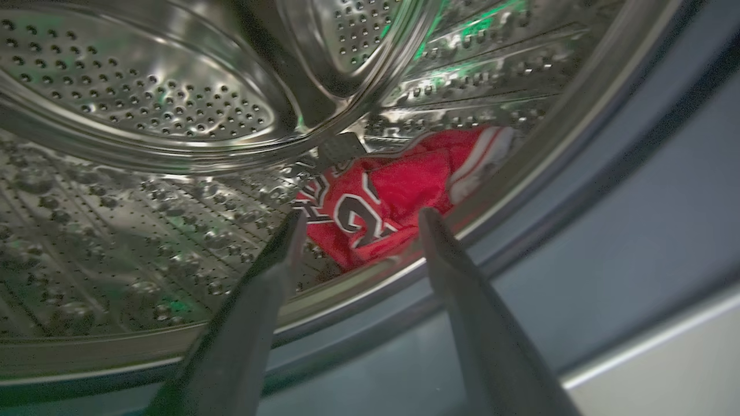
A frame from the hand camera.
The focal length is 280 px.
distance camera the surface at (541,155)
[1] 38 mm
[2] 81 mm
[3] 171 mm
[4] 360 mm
[3]
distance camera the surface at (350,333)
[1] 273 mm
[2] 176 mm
[2]
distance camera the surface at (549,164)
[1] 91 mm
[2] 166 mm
[2]
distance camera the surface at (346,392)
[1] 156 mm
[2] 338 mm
[1]
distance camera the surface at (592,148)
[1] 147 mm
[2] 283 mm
[1]
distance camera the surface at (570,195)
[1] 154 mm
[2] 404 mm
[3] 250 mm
[1]
